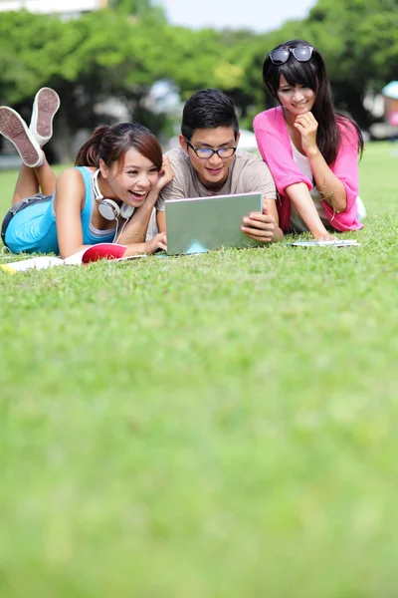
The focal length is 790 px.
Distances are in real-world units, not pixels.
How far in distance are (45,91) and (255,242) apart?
2.66 metres

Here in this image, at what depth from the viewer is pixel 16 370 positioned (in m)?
2.57

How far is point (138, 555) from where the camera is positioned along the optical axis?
150 cm

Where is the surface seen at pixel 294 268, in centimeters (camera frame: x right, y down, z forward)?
(51, -16, 424)

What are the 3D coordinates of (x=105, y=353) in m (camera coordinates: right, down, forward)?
(-0.32, 0.18, 2.69)

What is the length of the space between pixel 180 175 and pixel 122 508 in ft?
13.4

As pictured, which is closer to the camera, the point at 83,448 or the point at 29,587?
the point at 29,587

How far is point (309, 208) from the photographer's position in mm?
5363

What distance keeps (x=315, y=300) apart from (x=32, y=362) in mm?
1316

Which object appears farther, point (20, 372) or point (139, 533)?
point (20, 372)

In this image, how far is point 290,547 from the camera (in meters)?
1.51

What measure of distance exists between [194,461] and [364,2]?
48740 millimetres

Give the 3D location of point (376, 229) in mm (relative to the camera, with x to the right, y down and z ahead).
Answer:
(1346, -524, 5977)

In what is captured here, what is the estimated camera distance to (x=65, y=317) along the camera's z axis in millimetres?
3328

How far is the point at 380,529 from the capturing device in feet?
5.11

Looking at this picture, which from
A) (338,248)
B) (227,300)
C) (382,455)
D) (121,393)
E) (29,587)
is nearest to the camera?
(29,587)

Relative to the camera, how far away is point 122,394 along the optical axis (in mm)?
2297

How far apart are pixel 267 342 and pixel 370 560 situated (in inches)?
51.0

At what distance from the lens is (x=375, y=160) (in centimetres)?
2044

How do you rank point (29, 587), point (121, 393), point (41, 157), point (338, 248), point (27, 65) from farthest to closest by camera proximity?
point (27, 65), point (41, 157), point (338, 248), point (121, 393), point (29, 587)

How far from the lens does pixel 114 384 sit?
239cm

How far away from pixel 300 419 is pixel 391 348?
0.69 metres
